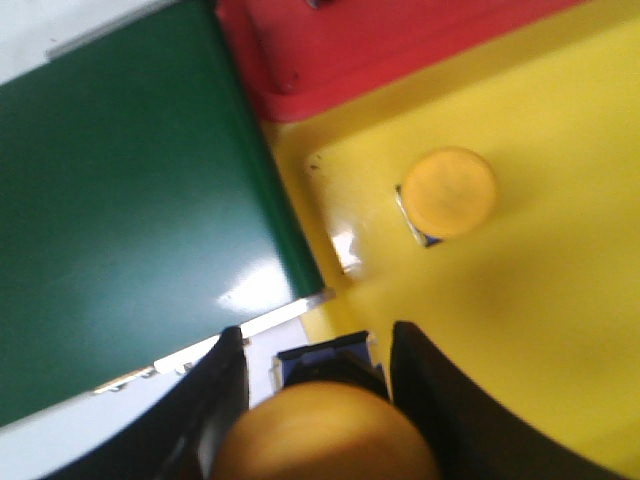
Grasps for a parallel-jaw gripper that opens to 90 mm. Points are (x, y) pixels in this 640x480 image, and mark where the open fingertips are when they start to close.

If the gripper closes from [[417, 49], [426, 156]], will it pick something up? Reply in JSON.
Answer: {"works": false, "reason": "finger_hits_object"}

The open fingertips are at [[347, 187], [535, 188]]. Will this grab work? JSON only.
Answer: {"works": true}

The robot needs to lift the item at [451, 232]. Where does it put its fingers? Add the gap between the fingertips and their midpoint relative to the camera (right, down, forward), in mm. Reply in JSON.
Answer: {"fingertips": [[394, 153], [483, 249]], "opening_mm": 60, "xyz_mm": [56, -13, 227]}

